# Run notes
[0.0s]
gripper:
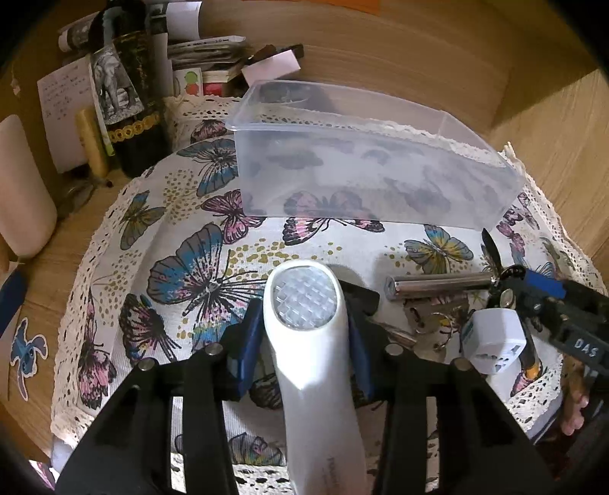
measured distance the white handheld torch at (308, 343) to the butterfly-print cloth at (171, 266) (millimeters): 103
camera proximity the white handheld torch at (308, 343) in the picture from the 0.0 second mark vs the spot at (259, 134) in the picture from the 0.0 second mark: white handheld torch at (308, 343) in the picture from the 0.0 second mark
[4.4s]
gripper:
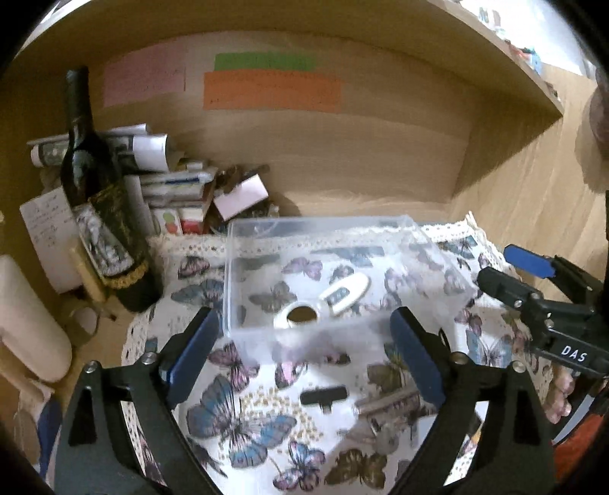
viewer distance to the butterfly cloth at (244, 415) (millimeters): 163
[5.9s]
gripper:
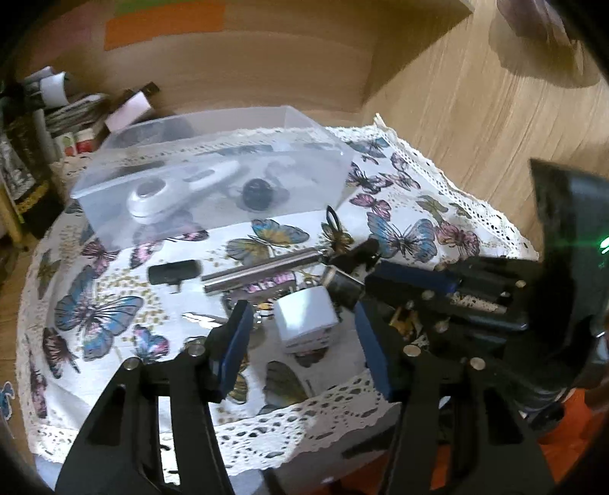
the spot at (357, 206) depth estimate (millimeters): 274
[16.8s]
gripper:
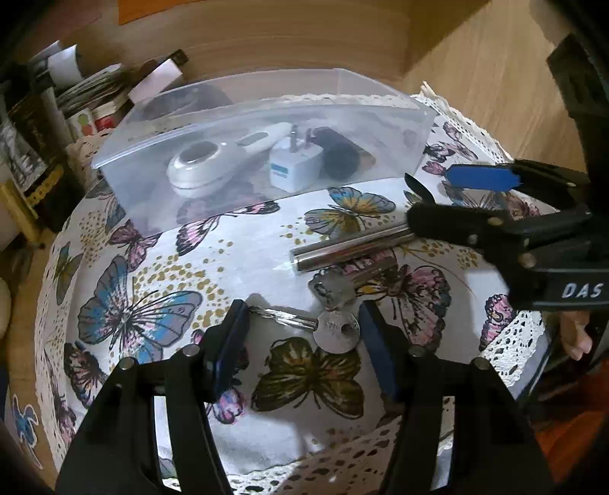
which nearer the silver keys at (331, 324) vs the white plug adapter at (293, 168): silver keys
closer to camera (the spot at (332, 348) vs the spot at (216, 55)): spot at (332, 348)
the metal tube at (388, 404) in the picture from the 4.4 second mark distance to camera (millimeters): 180
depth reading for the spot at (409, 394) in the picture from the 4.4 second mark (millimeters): 187
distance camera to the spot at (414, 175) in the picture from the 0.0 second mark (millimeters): 147
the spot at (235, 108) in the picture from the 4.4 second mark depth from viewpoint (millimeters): 292
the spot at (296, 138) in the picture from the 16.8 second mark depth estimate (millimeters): 139
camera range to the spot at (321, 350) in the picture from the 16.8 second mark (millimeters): 111
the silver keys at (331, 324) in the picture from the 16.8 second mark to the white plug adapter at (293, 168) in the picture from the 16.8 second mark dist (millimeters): 107
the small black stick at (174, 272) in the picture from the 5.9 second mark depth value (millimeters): 164
